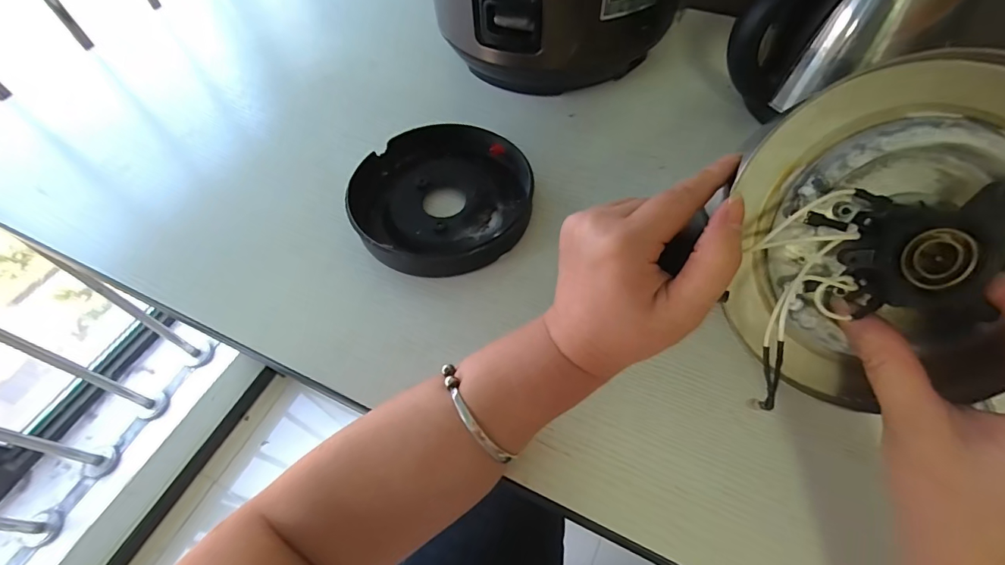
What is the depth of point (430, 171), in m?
0.370
